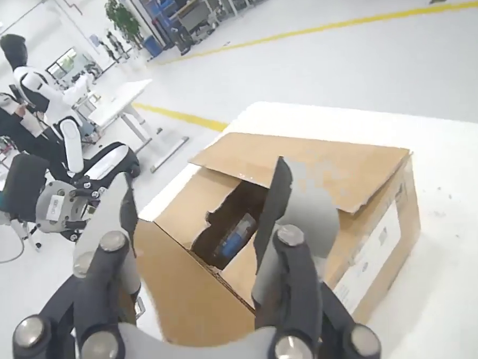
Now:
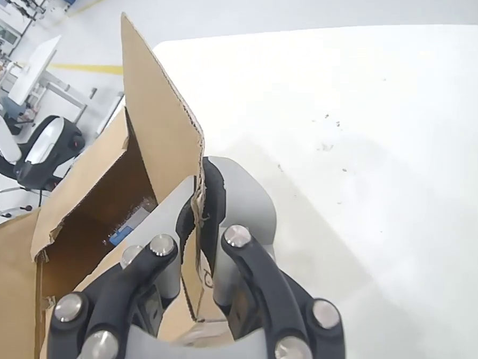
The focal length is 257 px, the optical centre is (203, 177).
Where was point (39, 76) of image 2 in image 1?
[124, 106]
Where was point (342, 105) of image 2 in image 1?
[453, 182]
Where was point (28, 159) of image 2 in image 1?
[87, 174]
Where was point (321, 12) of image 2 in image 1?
[393, 105]
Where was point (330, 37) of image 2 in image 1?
[440, 126]
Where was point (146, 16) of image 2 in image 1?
[221, 78]
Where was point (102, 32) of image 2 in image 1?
[177, 84]
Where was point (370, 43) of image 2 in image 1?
out of view
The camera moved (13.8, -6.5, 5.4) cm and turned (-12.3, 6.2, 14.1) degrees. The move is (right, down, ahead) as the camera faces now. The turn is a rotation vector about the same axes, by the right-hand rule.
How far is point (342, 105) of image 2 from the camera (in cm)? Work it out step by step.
Same point in image 1: (453, 182)
Lens distortion: too large to triangulate
Depth ≈ 32.2 cm
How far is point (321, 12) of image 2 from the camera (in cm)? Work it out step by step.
Same point in image 1: (393, 105)
Lens distortion: too large to triangulate
Depth ≈ 121.6 cm
